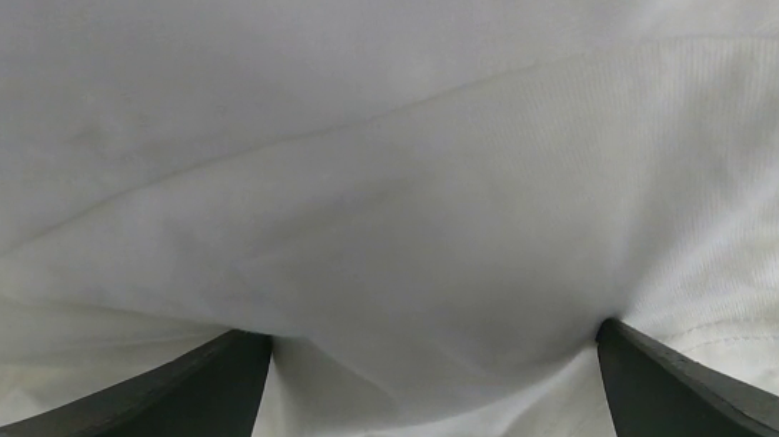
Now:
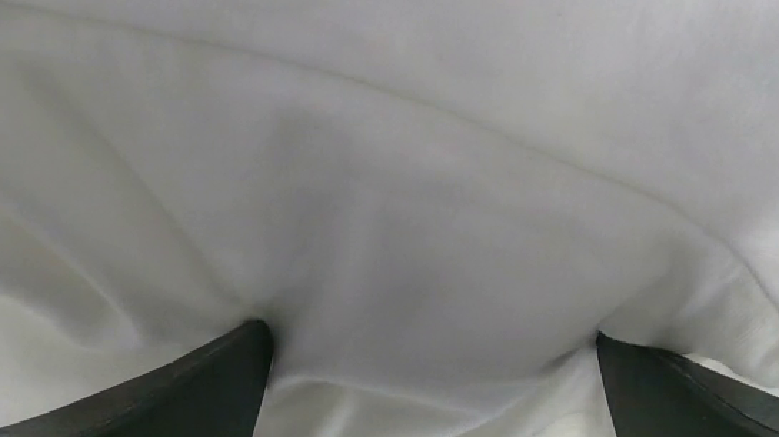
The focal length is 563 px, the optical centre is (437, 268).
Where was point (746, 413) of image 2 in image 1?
on the gripper
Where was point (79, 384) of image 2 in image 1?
out of view
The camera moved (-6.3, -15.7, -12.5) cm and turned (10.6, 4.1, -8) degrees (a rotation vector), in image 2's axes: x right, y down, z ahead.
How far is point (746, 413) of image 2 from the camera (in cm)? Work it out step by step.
Match in image 1: it moves with the camera, so can't triangulate
Estimated depth ≈ 8.5 cm
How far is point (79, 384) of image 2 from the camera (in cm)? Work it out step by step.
Match in image 1: out of view, so can't triangulate
Estimated depth ≈ 15.0 cm
